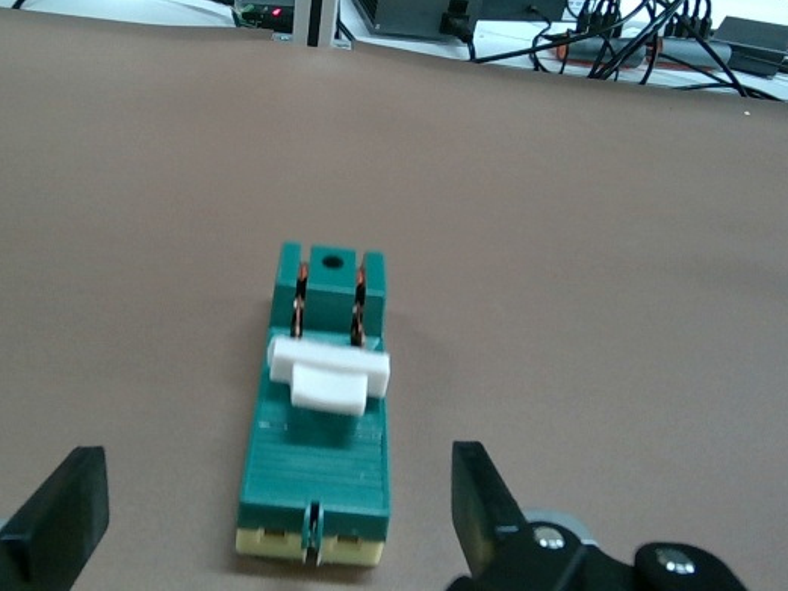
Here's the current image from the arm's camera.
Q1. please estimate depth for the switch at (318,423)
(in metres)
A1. 0.176 metres

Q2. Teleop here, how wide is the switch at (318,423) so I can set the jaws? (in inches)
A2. 1.6 inches

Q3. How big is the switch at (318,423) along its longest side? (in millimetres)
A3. 105 millimetres

